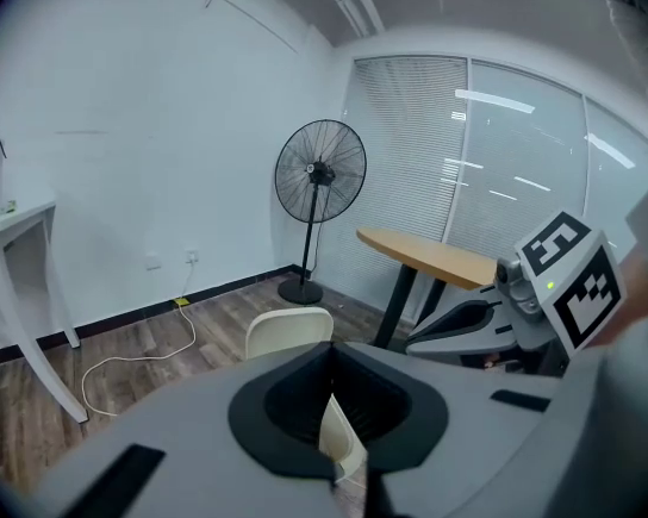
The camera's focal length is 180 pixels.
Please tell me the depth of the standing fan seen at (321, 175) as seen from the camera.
1335 millimeters
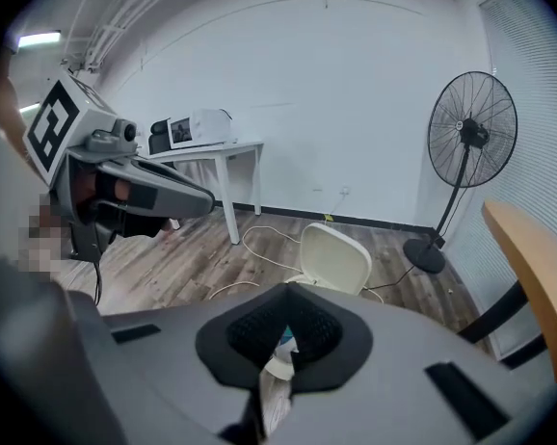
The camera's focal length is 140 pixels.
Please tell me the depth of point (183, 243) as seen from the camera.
1283 millimeters
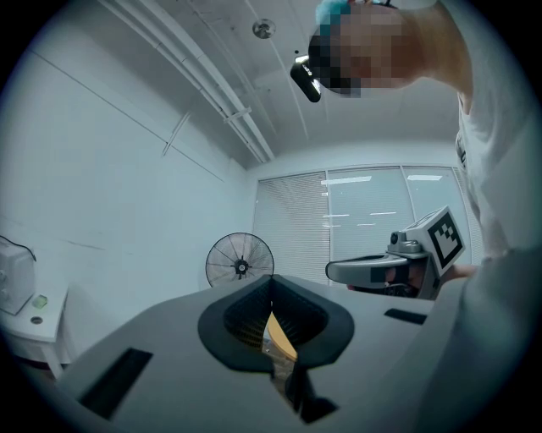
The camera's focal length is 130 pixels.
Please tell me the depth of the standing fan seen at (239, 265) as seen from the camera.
1467 millimeters
